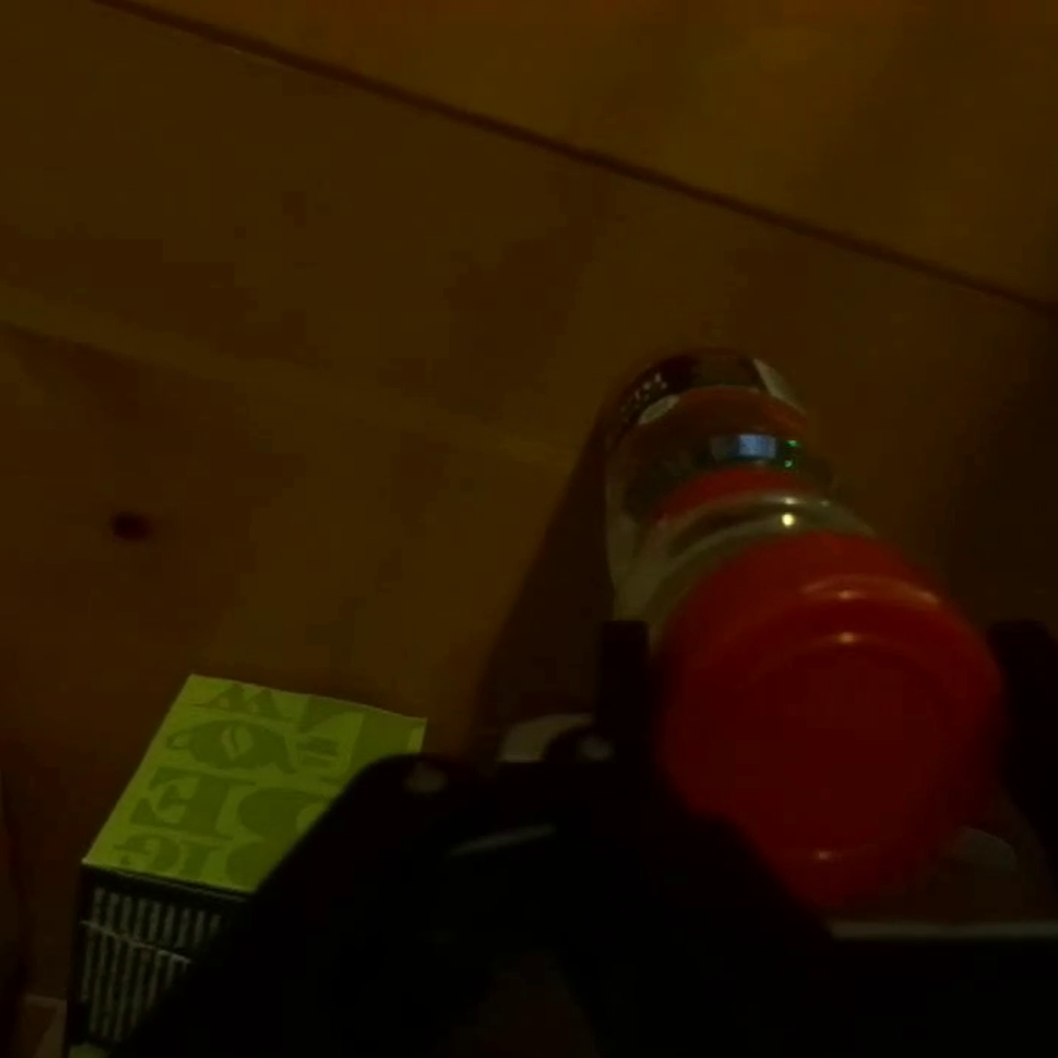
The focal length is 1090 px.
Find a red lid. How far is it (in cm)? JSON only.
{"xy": [831, 681], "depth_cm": 14.9}
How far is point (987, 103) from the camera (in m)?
0.259
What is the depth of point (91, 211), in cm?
26.0
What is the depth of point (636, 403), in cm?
26.3
